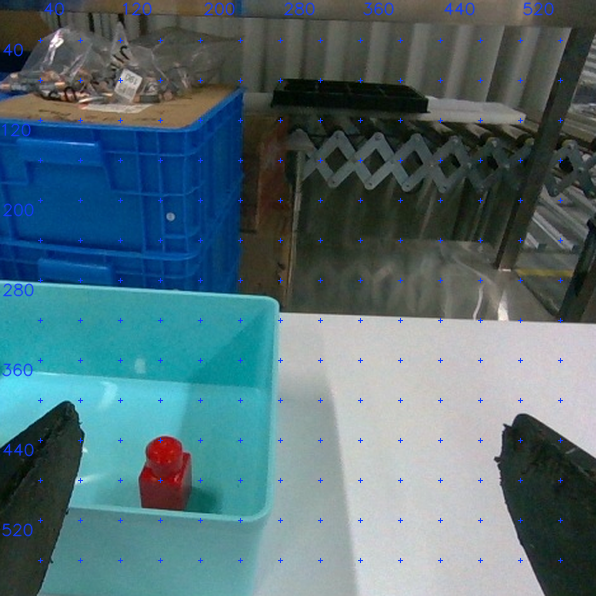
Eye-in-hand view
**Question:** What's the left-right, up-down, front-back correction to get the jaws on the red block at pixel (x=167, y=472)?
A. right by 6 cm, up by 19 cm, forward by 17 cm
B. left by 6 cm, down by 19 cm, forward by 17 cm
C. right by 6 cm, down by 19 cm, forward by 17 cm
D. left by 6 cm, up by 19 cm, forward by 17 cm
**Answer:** B

